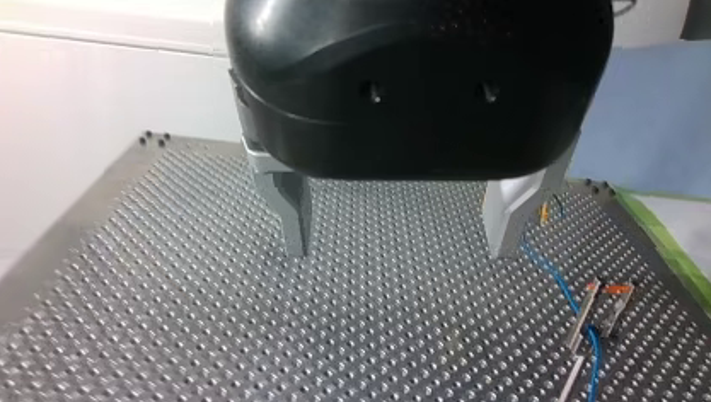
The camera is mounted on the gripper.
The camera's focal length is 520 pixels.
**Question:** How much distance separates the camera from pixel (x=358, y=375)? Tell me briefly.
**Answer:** Somewhere near 0.47 m.

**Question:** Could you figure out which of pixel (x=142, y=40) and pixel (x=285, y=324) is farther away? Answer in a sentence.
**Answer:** Pixel (x=142, y=40) is the farther one.

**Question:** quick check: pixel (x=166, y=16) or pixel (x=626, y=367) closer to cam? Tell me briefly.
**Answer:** Pixel (x=626, y=367), it seems.

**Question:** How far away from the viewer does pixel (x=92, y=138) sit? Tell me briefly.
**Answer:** Around 1.38 m.

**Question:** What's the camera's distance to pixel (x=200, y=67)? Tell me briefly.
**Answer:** Looks like 1.30 m.

